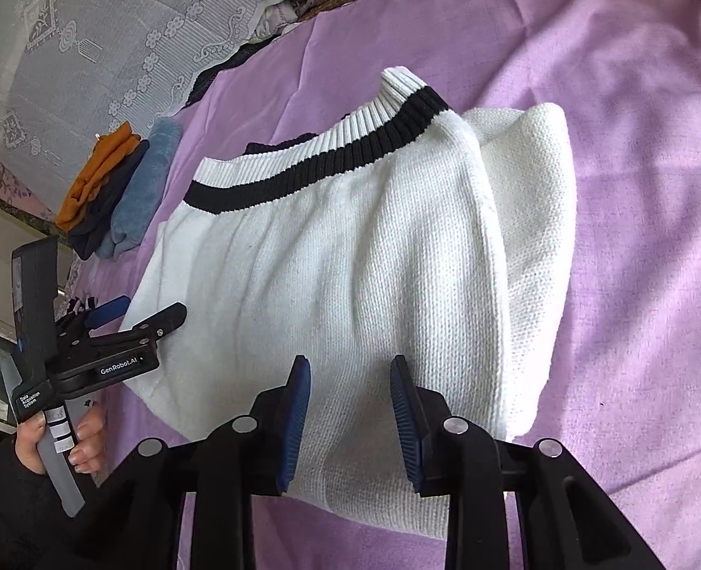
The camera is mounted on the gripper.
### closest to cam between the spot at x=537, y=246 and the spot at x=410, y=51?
The spot at x=537, y=246.

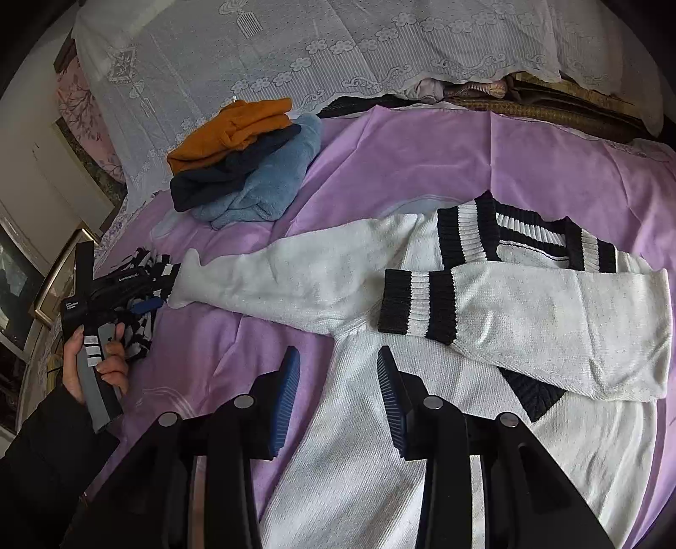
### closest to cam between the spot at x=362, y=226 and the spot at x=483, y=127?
The spot at x=362, y=226.

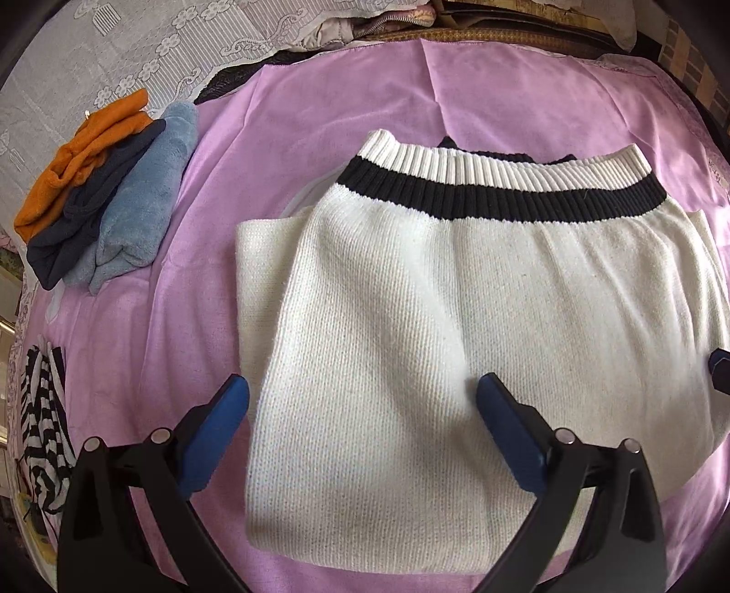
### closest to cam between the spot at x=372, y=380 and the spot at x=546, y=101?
The spot at x=372, y=380.

